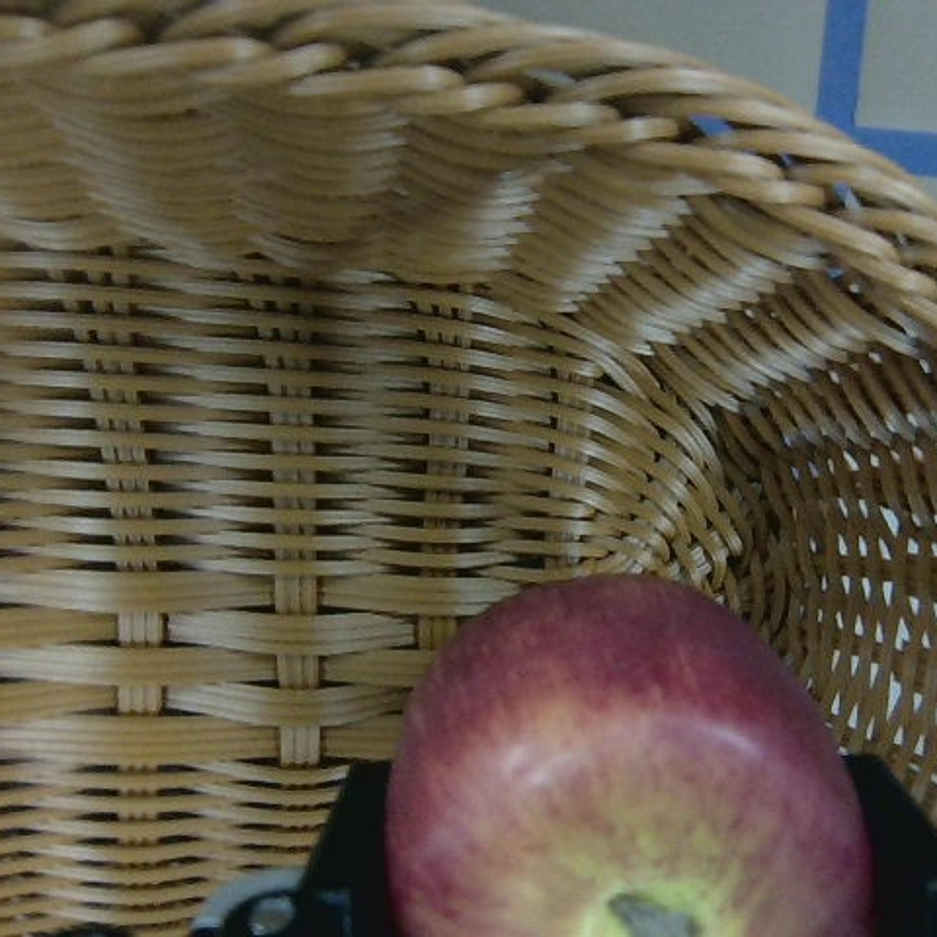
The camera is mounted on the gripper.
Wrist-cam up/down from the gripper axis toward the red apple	up
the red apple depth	13 centimeters
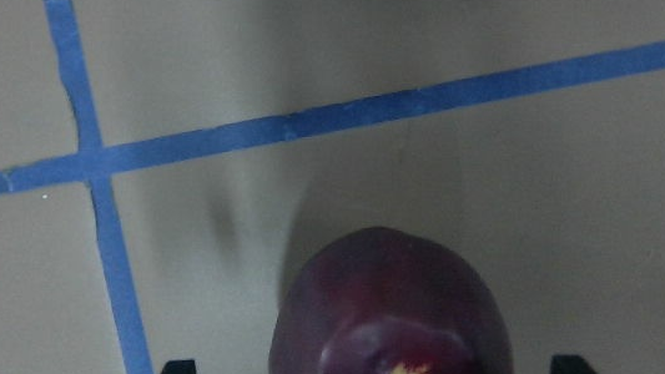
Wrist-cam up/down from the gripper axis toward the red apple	up
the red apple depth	15 centimeters
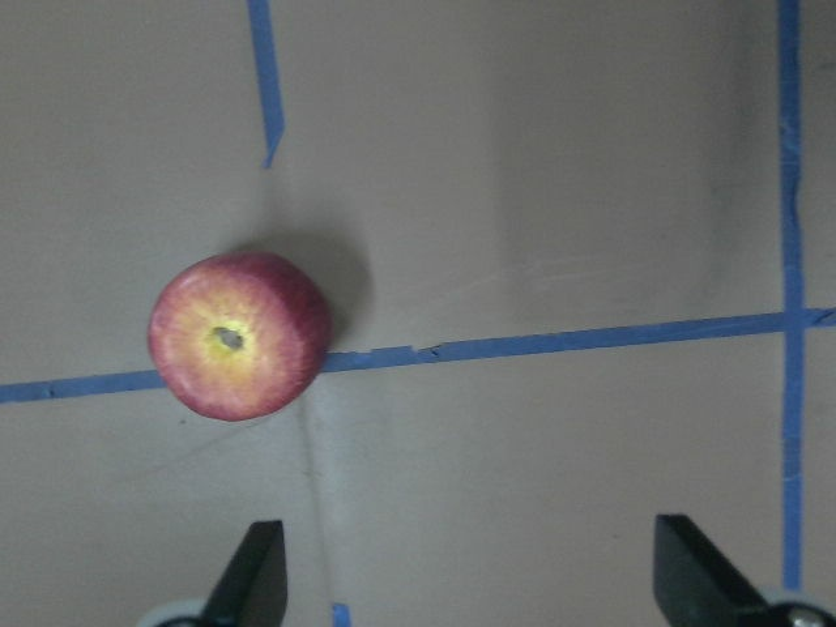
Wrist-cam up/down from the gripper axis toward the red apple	up
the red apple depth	25 centimeters
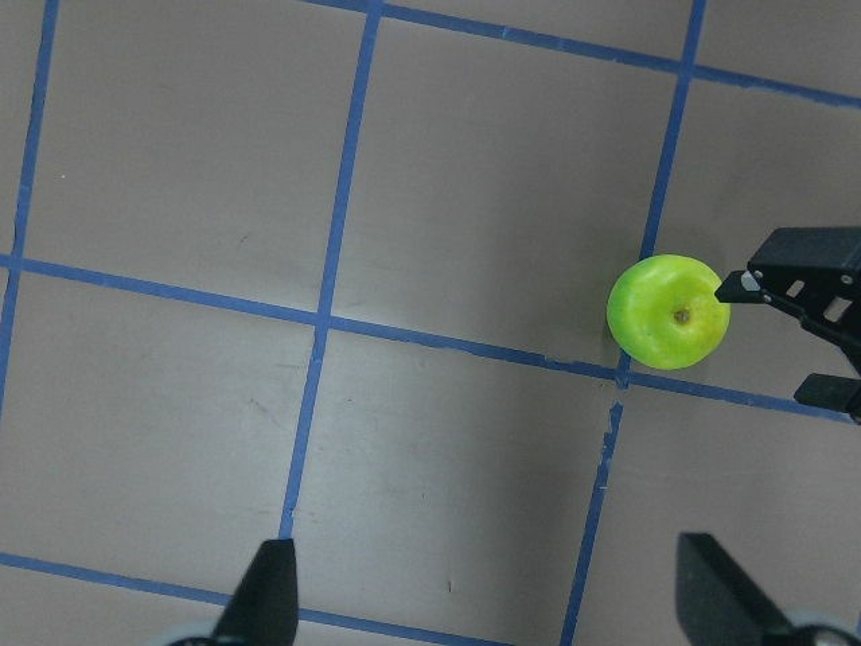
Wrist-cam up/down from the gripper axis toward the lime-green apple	up
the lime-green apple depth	42 centimeters
